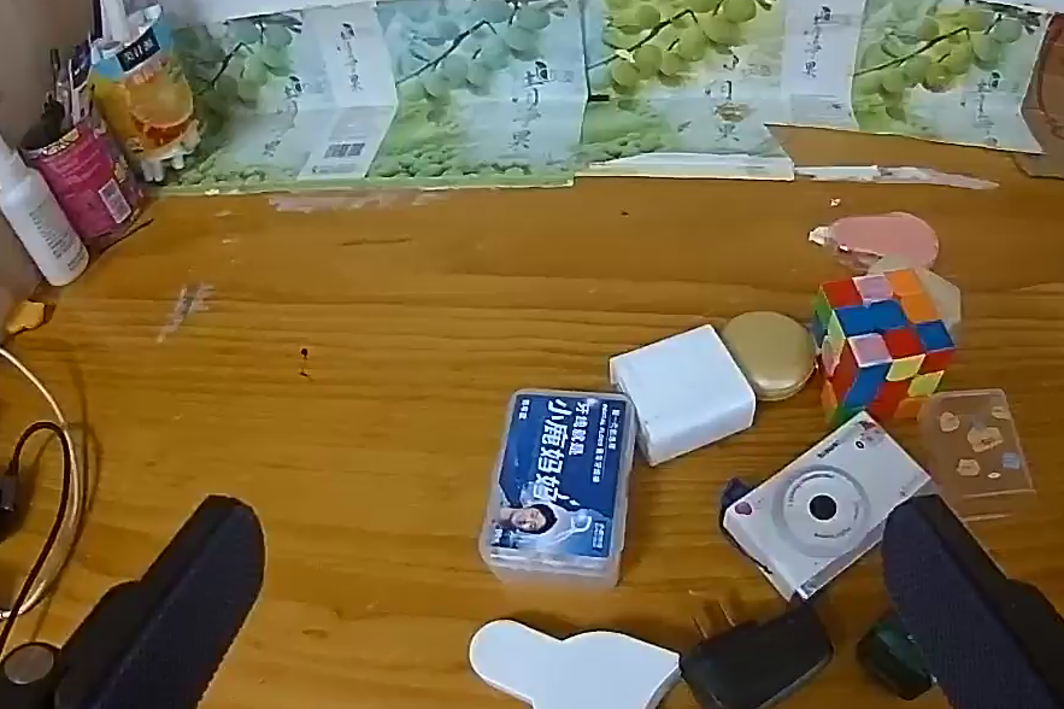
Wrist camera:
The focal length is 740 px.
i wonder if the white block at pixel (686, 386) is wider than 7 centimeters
Nope
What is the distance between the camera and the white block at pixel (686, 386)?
34.5 centimeters
